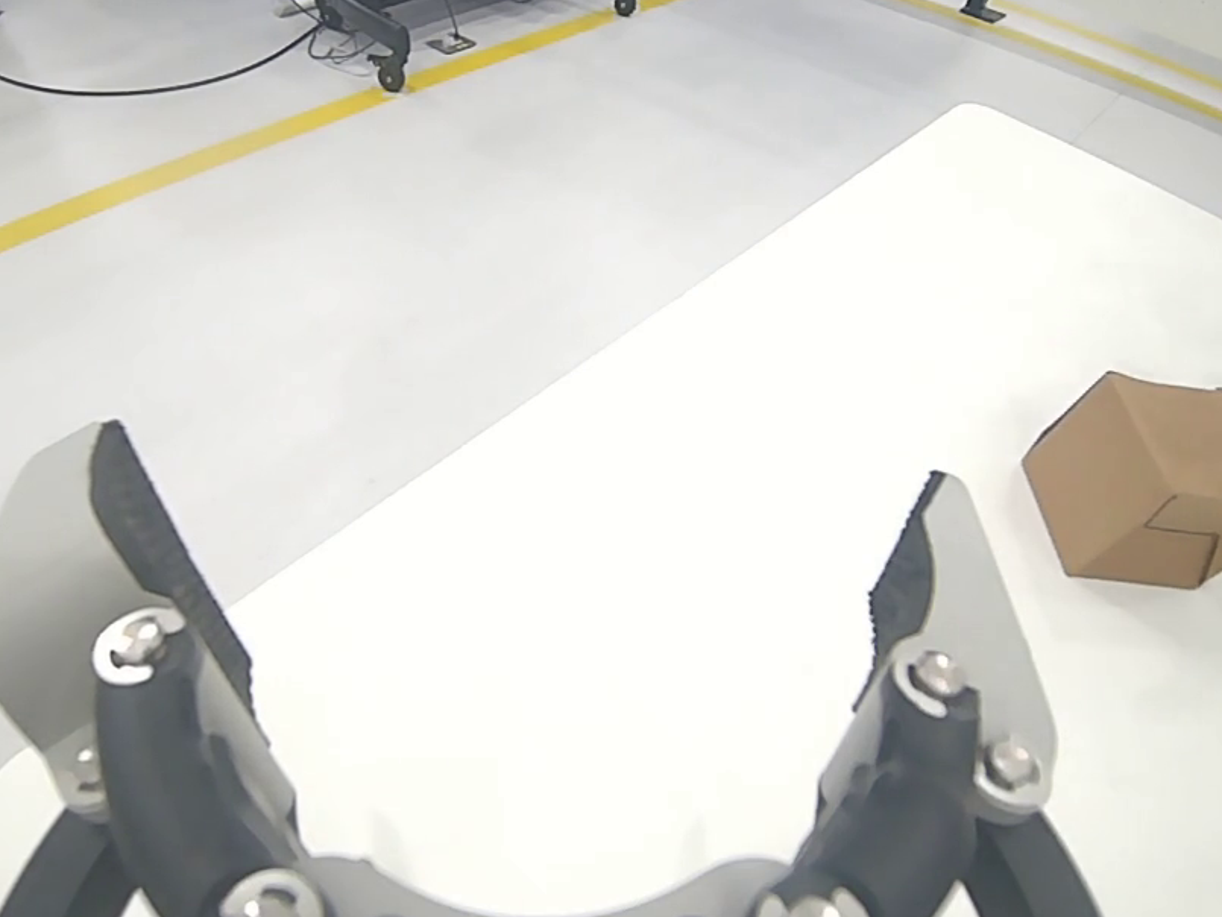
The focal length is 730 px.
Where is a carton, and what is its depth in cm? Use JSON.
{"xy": [1162, 498], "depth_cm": 33.6}
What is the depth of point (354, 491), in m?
1.119
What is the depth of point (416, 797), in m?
0.290
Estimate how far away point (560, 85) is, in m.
2.057
